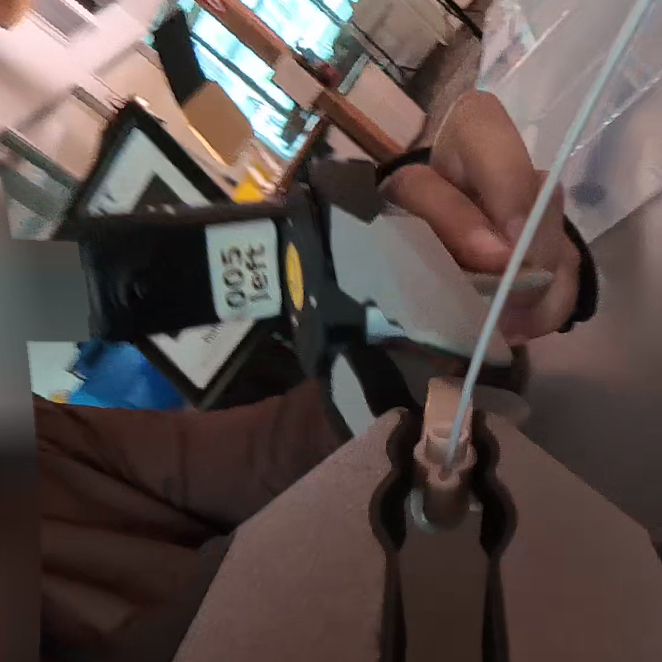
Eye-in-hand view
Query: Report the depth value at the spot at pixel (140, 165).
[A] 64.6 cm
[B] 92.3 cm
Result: B
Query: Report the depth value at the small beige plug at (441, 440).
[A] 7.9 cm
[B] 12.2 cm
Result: B
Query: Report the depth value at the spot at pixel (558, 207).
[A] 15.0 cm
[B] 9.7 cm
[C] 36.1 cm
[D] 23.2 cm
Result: D
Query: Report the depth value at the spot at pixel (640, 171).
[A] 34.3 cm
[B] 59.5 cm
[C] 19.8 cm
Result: A
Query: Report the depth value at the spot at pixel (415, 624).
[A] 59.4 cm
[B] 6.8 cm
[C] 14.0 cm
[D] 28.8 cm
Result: D
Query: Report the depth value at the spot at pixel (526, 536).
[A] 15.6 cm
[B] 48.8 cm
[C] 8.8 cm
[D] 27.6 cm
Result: C
